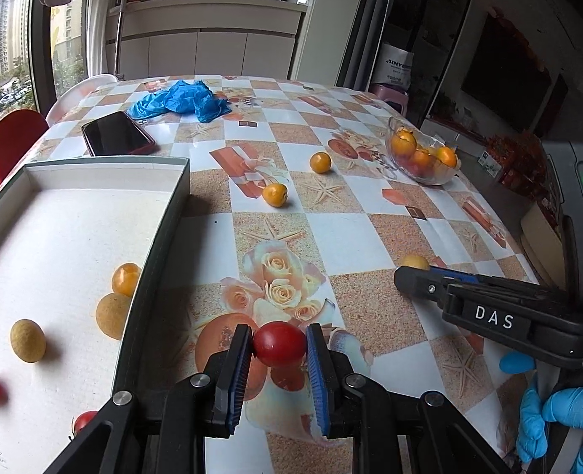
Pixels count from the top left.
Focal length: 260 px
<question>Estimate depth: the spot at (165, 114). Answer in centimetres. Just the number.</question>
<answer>32.9</answer>
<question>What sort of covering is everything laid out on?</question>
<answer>A checkered, patterned tablecloth</answer>
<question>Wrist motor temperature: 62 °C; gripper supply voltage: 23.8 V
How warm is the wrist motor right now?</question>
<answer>62 °C</answer>
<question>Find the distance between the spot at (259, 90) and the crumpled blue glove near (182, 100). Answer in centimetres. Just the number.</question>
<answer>20.5</answer>
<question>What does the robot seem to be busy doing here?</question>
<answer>Picking up small round fruits</answer>
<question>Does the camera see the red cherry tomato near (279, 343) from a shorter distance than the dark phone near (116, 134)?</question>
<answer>Yes.</answer>
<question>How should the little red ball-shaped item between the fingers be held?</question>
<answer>Grip it gently so that it doesn't get squashed.</answer>
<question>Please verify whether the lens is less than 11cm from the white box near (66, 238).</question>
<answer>No.</answer>
